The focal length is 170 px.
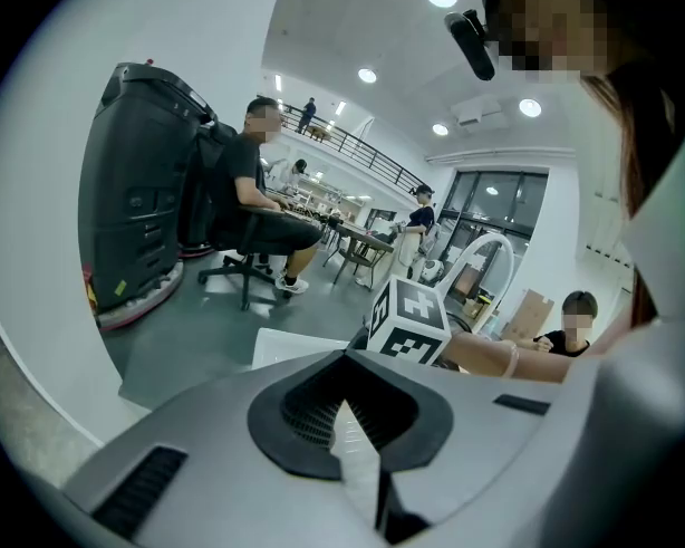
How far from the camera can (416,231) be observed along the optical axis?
6.021 feet

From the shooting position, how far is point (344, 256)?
2.032 meters

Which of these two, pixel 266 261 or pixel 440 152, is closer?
pixel 266 261

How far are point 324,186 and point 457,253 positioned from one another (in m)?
4.785

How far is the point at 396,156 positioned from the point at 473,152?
252.6cm

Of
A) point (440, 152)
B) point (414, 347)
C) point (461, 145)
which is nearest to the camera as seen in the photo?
point (414, 347)

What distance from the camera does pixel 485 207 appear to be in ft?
12.796

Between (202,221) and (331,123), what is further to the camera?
(331,123)

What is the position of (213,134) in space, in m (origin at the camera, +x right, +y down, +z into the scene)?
(-0.904, -0.971, 0.786)

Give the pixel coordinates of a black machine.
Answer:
[138, 196]

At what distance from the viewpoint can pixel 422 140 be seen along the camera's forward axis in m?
4.541

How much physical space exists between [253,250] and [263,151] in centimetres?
548.2

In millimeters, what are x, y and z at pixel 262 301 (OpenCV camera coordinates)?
(-560, 199, 1114)

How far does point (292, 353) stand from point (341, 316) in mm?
1155

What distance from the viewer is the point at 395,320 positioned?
137 mm

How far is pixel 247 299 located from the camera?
0.955 meters

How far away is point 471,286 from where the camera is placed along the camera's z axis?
13.091 feet

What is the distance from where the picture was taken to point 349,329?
127.7 cm
